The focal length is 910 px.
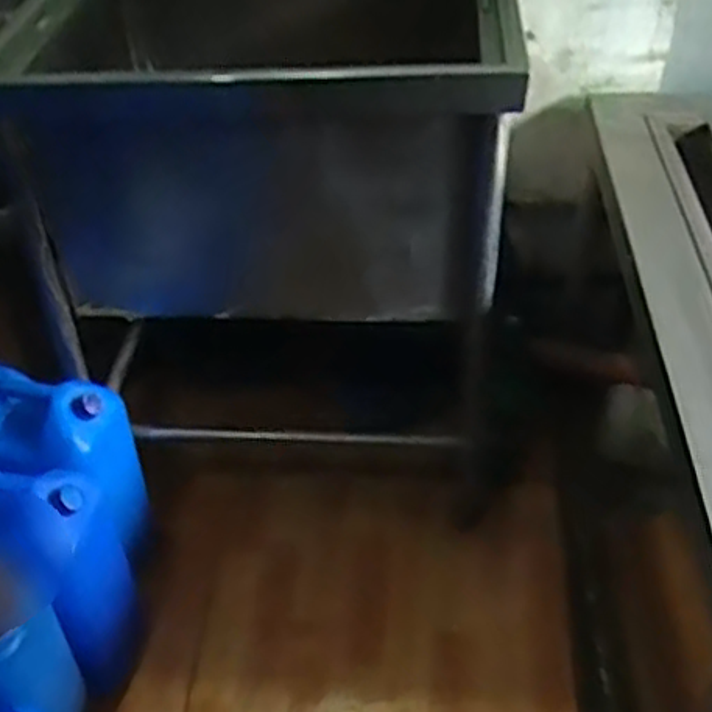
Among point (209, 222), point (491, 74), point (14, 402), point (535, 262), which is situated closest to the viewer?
point (491, 74)

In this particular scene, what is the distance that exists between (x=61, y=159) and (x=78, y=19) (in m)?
0.29

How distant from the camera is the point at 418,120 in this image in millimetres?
1214

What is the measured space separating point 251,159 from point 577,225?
32.47 inches

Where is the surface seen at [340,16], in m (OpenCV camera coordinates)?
(-0.031, -0.659, 1.780)

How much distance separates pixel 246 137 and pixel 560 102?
2.425 ft

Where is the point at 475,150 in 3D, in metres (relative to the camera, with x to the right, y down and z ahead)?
(0.160, -0.275, 1.238)

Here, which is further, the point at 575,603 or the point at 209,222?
the point at 575,603

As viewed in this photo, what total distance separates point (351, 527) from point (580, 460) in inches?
19.44

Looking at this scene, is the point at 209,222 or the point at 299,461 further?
the point at 299,461

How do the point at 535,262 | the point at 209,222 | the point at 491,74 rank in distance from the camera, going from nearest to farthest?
the point at 491,74, the point at 209,222, the point at 535,262

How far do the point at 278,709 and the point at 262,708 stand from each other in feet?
0.09

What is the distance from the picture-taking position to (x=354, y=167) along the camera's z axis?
51.21 inches

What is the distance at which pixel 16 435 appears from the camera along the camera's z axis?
1.44 metres

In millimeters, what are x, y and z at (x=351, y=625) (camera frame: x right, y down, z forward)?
(-9, 503, 1707)

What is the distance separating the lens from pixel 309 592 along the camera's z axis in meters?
1.73

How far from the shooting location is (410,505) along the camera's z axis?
181.1 cm

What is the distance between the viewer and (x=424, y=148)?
1.26 metres

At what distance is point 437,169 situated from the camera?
128.8cm

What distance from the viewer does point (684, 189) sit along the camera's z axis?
1452 mm

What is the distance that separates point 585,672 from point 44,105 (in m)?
1.24

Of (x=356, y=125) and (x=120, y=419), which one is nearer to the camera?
(x=356, y=125)

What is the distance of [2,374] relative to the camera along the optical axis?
148.2 cm
